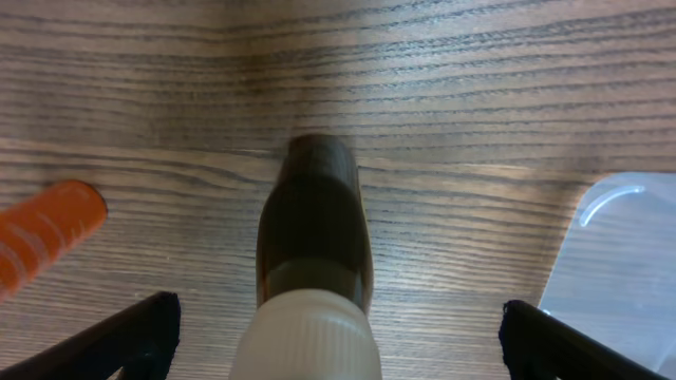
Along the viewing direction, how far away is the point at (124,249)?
Roughly 176 millimeters.
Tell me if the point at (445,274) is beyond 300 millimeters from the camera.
No.
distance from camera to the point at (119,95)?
Roughly 145 millimeters.
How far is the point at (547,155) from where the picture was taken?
Roughly 155 millimeters.
